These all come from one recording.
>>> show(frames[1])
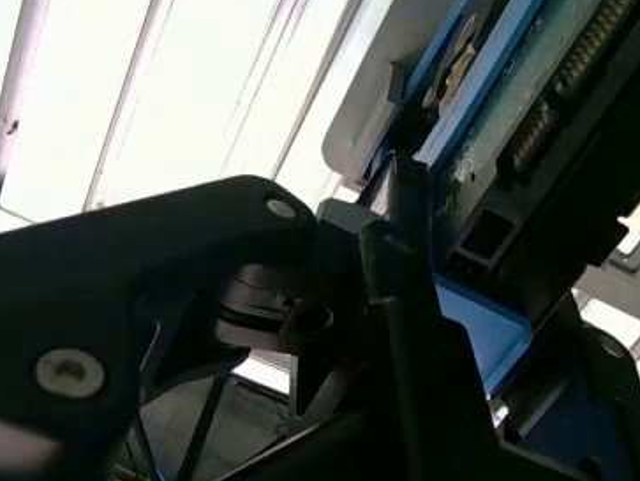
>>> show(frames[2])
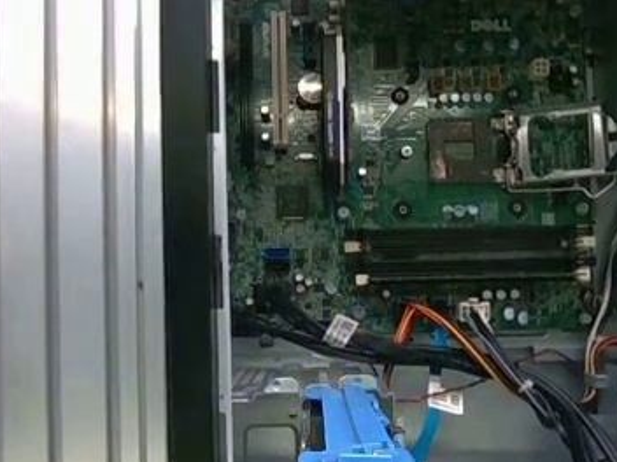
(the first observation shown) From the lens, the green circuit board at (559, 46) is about 0.107 m away.
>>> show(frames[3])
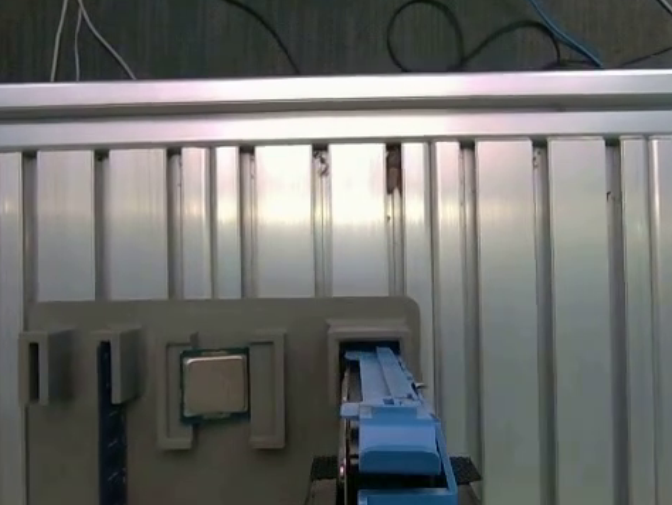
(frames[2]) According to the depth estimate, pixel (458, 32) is 0.465 m from the camera.
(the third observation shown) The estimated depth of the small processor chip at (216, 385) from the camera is 0.286 m.
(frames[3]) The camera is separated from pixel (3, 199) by 0.313 m.
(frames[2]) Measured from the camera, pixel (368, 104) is 0.461 m away.
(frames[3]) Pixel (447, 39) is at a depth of 1.163 m.
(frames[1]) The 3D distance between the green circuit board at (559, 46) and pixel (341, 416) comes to 0.066 m.
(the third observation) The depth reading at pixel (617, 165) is 0.308 m.
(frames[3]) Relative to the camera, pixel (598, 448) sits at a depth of 0.296 m.
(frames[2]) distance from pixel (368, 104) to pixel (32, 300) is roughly 0.259 m
